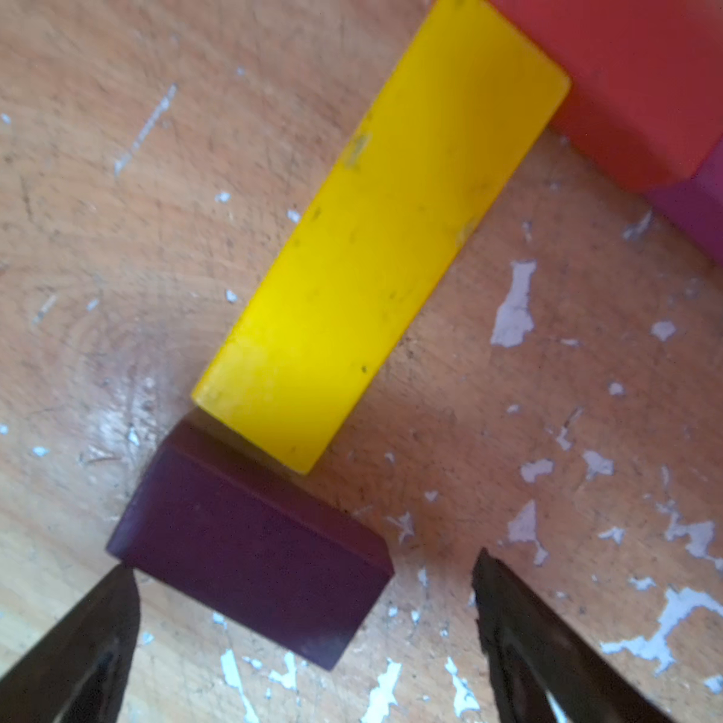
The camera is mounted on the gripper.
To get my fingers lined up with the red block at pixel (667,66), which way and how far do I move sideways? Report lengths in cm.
right 7.0 cm
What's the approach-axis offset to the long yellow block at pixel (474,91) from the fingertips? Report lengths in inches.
approx. 1.3 in
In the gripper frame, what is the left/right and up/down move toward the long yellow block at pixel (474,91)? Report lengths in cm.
right 3.2 cm; up 9.5 cm
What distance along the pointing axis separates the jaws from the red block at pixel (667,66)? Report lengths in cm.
approx. 3.2 cm
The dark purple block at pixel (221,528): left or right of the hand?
left
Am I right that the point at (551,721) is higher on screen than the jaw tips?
no
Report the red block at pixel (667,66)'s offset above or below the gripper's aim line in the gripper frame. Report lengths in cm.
up 9.9 cm
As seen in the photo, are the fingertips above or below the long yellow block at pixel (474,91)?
below
